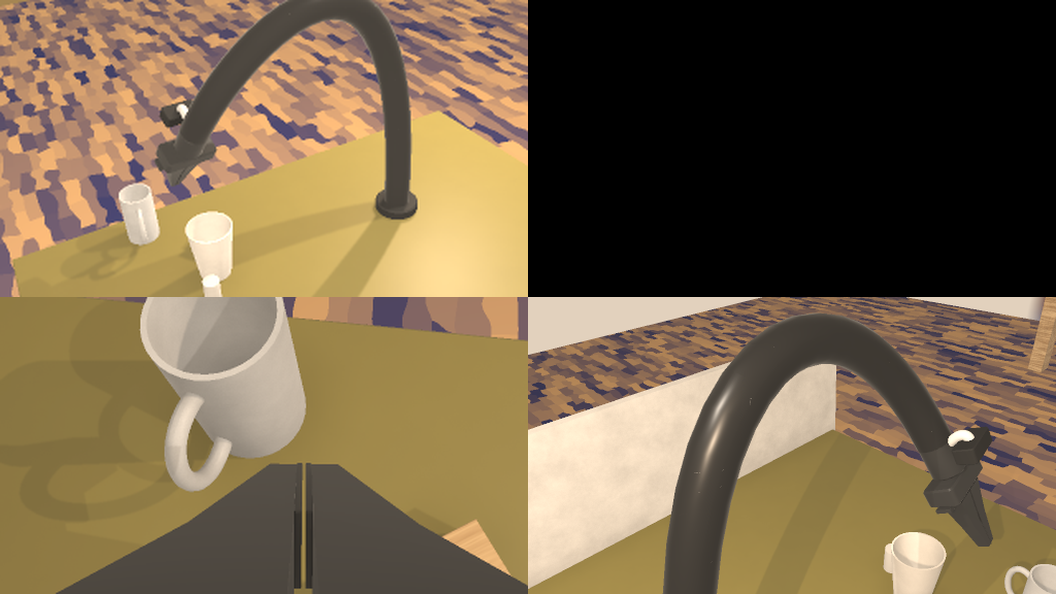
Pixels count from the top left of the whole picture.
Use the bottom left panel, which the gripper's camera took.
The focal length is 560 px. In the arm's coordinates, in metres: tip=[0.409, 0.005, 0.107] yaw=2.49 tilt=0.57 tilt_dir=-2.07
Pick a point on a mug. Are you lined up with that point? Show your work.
Mug: at (217, 337)
Where the gripper would land: (332, 568)
Offset right in the picture ~ -0.063 m
Offset up in the picture ~ 0.123 m
Picture right, in the arm's axes = (cos(yaw), sin(yaw)) = (cos(2.49), sin(2.49)) = (-0.795, 0.606)
Picture up, in the arm's axes = (-sin(yaw), cos(yaw)) = (-0.606, -0.795)
Move = offset right * picture right + offset up * picture up = -0.063 * (-0.795, 0.606) + 0.123 * (-0.606, -0.795) = (-0.024, -0.136) m
Goal = tip + move = (0.409, 0.005) + (-0.024, -0.136) = (0.385, -0.131) m
Distance to move = sqrt((-0.024)**2 + (-0.136)**2) = 0.138 m
Lined up (within 0.02 m)? 0.138 >= 0.02, so no
